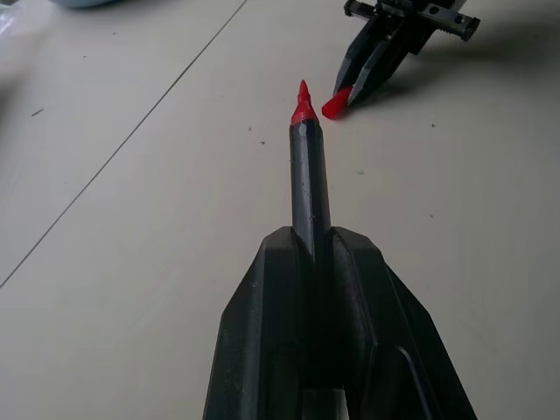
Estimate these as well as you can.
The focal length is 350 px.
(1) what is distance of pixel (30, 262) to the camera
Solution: 22.2 centimeters
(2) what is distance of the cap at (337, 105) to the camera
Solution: 25.1 centimeters
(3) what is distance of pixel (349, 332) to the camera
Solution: 6.7 centimeters
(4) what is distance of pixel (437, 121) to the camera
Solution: 23.3 centimeters
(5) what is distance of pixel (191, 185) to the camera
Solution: 23.6 centimeters
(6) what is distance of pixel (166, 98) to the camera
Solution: 29.9 centimeters
